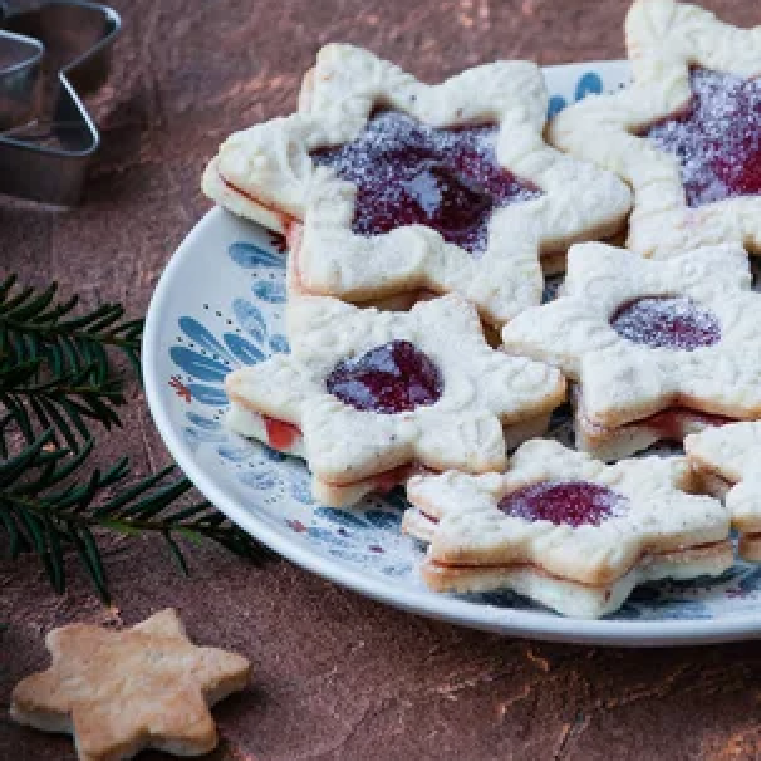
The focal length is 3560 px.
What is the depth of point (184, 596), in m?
0.807
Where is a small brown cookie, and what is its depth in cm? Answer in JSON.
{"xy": [129, 691], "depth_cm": 77.0}
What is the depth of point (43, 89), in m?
0.942
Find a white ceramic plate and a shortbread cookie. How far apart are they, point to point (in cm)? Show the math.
White ceramic plate: at (664, 614), depth: about 76.4 cm
Shortbread cookie: at (420, 184), depth: about 86.8 cm
Gap in the image plane: about 10.6 cm
Depth gap = 86.8 - 76.4 = 10.4 cm
Total distance = sqrt(gap in the image plane^2 + depth gap^2) = sqrt(10.6^2 + 10.4^2) = 14.8 cm
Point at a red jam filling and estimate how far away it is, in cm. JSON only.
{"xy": [425, 179], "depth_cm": 86.9}
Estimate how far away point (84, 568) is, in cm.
81.5
